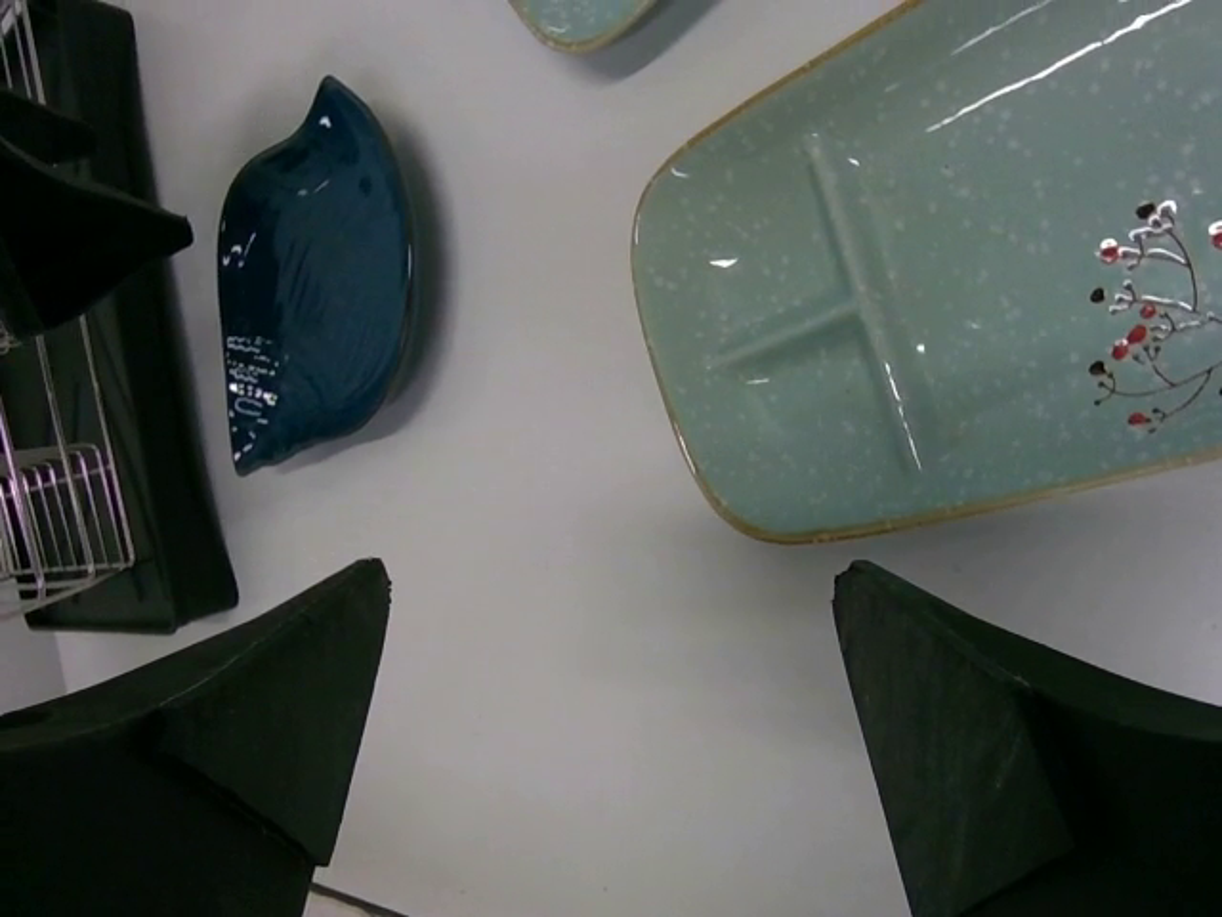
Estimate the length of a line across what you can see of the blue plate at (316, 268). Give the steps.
Real size ≈ 16.3 cm
Opposite edges: (316, 94), (316, 444)
Size in pixels = 444 − 94 = 350 px
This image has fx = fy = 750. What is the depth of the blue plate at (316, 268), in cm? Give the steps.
Depth = focal length × real size ÷ size in pixels = 750 × 16.3 ÷ 350 = 34.9 cm
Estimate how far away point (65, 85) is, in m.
0.46
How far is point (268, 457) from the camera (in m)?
0.41
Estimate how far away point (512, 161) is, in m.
0.32
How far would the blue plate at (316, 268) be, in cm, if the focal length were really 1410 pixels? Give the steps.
Depth = focal length × real size ÷ size in pixels = 1410 × 16.3 ÷ 350 = 65.7 cm
